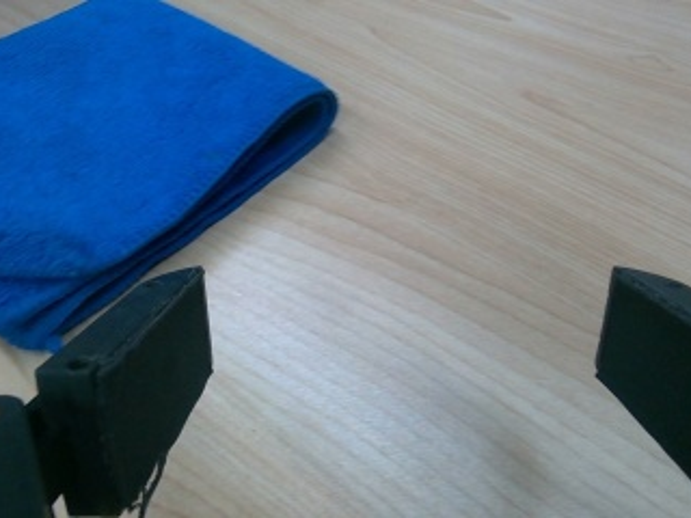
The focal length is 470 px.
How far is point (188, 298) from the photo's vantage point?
88 mm

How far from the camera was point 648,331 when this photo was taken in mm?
80

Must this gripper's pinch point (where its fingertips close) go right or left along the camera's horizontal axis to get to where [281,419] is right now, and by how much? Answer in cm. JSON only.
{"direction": "left", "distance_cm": 3.2}

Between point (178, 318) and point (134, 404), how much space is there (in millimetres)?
18

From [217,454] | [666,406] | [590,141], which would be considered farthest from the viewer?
[590,141]

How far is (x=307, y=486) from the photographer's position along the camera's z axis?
129 millimetres

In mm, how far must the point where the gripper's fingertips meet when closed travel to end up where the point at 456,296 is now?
53

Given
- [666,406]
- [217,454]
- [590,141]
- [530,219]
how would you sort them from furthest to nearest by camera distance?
[590,141] → [530,219] → [217,454] → [666,406]

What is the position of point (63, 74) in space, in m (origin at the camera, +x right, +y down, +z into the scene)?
(-0.125, -0.082, 0.212)

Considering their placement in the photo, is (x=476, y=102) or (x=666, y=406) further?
(x=476, y=102)

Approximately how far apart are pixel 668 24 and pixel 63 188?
0.973ft

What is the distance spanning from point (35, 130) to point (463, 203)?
175mm

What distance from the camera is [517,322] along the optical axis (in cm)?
15.2

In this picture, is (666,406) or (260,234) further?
(260,234)

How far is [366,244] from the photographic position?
17.3 centimetres

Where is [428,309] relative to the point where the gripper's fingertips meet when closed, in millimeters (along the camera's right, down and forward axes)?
(15, 11, 45)

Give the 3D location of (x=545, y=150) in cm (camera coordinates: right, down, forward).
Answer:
(8.4, -4.6, 19.4)

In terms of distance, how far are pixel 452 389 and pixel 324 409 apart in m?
0.039

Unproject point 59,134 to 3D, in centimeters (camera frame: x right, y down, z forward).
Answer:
(-11.5, -5.0, 19.2)

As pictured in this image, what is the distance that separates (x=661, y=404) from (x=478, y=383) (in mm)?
66

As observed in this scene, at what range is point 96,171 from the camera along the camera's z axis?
0.178 m

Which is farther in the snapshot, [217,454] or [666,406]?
[217,454]

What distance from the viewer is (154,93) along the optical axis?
198mm

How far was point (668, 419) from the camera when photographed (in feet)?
0.252

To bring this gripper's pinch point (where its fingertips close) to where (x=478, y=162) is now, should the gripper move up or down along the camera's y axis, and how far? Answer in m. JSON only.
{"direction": "up", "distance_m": 0.046}

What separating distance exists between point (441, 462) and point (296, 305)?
67 millimetres

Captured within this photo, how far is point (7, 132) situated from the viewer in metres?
0.194
